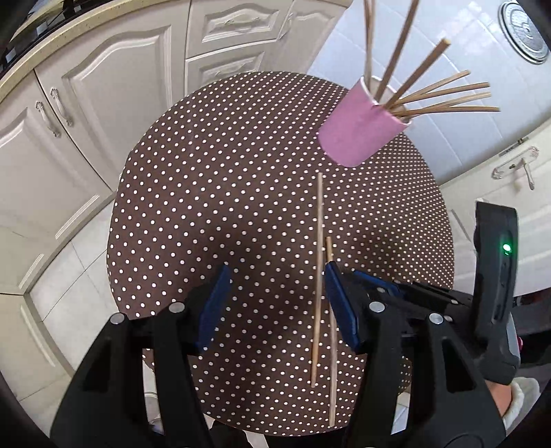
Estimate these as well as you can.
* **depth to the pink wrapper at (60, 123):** Not in this picture
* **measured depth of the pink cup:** 0.222 metres
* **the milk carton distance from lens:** Not visible
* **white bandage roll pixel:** No white bandage roll in this image
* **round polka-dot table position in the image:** (207, 207)
